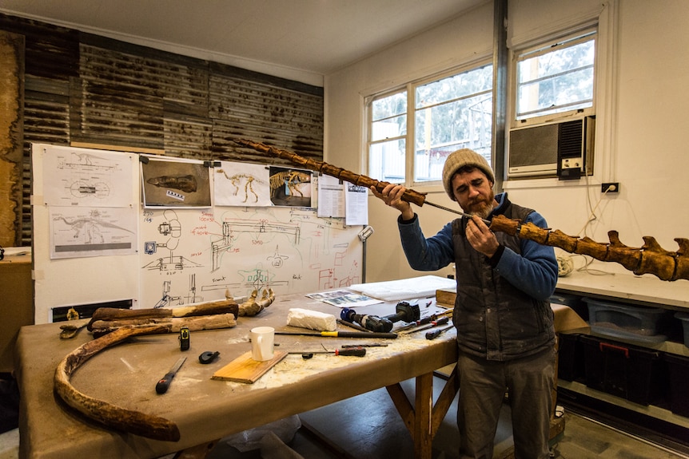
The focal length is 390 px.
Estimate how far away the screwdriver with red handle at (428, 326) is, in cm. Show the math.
Opposite edges: (403, 334), (450, 318)
Real span ≈ 22.5 cm
Span in the image = √((450 - 403)² + (334 - 318)²) = 50 px
Distance = focal length · real span / span in the image = 390 · 22.5 / 50 = 175.5 cm
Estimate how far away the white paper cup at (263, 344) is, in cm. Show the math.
Opposite edges: (262, 326), (262, 361)
Real span ≈ 11.3 cm
Span in the image = 361 - 326 = 35 px
Distance = focal length · real span / span in the image = 390 · 11.3 / 35 = 125.9 cm
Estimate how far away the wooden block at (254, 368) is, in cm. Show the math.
Opposite edges: (211, 377), (288, 353)
Real span ≈ 24.5 cm
Span in the image = √((288 - 211)² + (377 - 353)²) = 81 px
Distance = focal length · real span / span in the image = 390 · 24.5 / 81 = 118.0 cm
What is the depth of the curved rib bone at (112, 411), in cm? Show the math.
Opposite edges: (57, 366), (179, 440)
Real span ≈ 31.2 cm
Span in the image = √((179 - 57)² + (440 - 366)²) = 143 px
Distance = focal length · real span / span in the image = 390 · 31.2 / 143 = 85.1 cm
